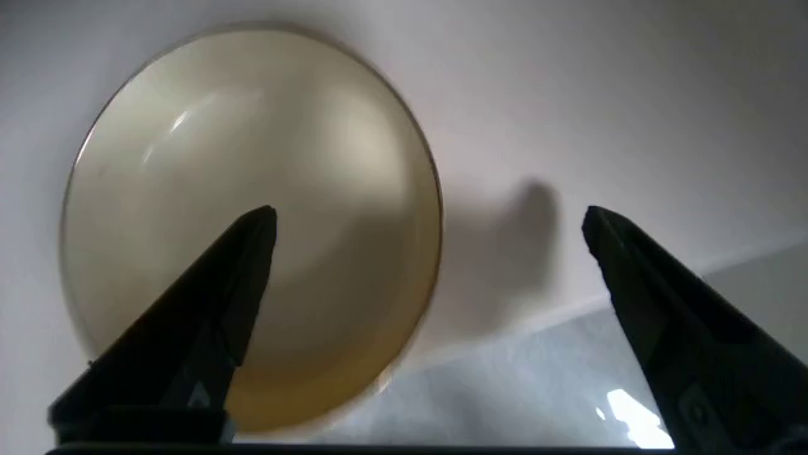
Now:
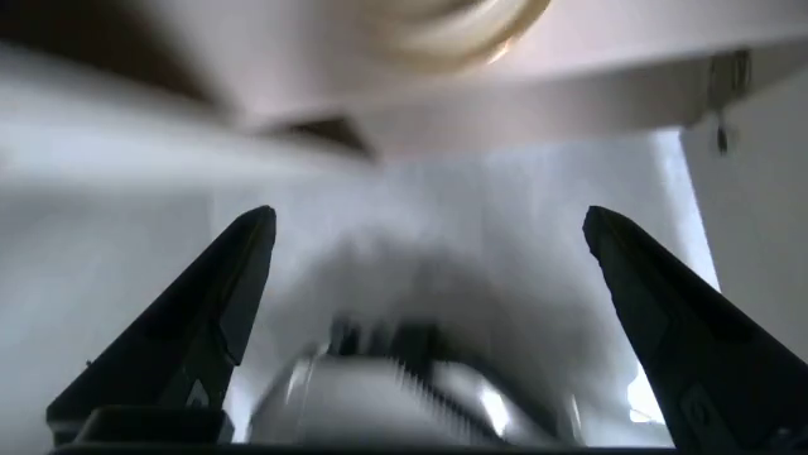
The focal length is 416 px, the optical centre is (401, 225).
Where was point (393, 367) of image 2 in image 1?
out of view
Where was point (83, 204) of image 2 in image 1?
out of view
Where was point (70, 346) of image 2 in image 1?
out of view
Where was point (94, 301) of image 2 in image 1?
out of view
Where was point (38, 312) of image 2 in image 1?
out of view
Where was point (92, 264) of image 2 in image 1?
out of view
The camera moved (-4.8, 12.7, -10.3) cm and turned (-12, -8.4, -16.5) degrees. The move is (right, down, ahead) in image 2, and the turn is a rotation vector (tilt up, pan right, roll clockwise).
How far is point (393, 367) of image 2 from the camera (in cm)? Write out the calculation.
In image 1: out of view, so can't triangulate
Depth: about 48.7 cm
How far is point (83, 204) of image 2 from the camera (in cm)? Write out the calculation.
In image 1: out of view, so can't triangulate
Depth: about 60.8 cm
